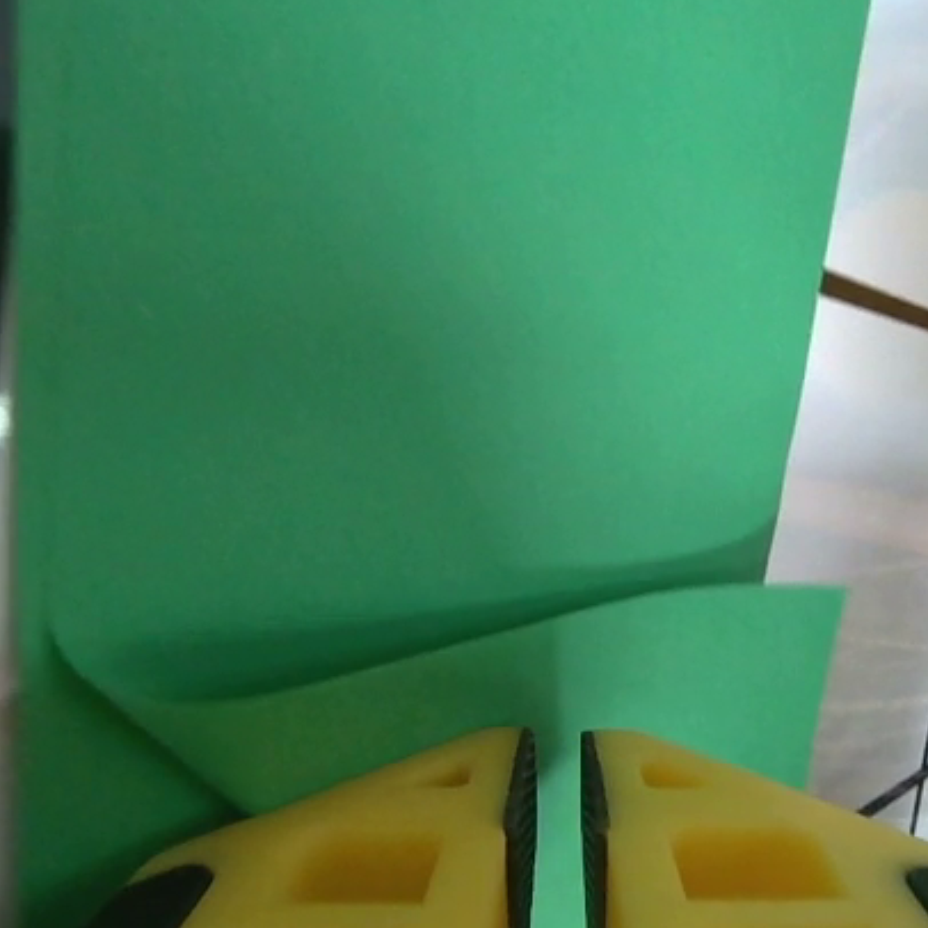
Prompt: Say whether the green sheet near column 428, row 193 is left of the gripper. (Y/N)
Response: Y.

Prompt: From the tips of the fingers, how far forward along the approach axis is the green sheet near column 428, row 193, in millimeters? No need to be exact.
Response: 12

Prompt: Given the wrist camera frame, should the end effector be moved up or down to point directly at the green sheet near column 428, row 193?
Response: up

